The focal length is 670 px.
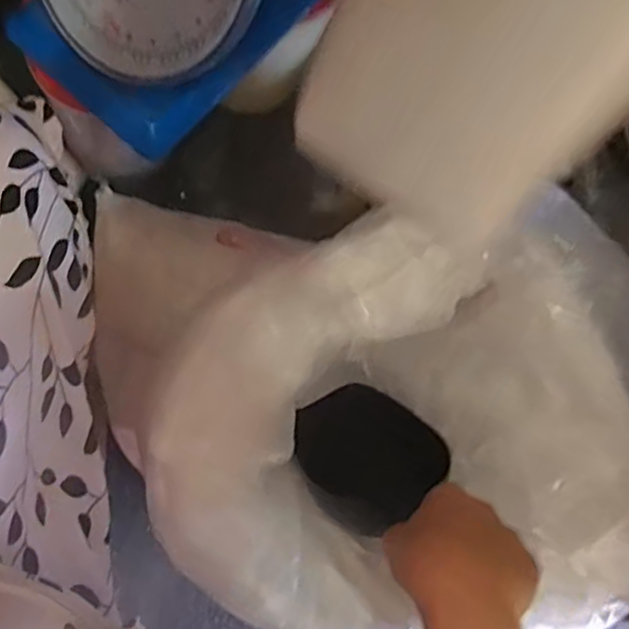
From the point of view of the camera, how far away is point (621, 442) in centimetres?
47.4

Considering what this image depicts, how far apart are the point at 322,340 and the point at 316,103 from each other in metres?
0.213

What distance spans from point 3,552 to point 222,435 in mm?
158

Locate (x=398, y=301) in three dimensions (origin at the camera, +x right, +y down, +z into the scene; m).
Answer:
(0.047, -0.008, 0.449)

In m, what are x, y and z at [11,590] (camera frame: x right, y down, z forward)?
(-0.166, 0.152, 0.340)

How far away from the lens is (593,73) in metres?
0.187

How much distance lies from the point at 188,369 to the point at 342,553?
18.9 centimetres

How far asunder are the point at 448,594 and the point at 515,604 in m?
0.039

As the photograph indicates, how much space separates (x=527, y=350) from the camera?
0.478 meters

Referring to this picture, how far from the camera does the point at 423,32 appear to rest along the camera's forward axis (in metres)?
0.194

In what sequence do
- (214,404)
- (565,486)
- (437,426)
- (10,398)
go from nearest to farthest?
(10,398)
(214,404)
(565,486)
(437,426)

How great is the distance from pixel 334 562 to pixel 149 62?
40.7cm

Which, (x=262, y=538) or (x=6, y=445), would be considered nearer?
(x=6, y=445)

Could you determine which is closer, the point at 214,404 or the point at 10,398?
the point at 10,398

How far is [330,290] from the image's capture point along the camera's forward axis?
43.3 centimetres

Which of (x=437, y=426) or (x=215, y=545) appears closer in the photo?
(x=215, y=545)

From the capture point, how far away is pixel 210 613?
74.7 cm

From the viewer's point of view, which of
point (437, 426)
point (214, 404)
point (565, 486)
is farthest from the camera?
point (437, 426)

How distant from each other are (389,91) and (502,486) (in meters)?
0.376

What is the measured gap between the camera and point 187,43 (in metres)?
0.501

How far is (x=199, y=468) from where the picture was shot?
45.1 centimetres

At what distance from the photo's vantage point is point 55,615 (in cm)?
34.7

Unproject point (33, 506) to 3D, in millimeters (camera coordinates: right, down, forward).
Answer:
(-183, 126, 407)
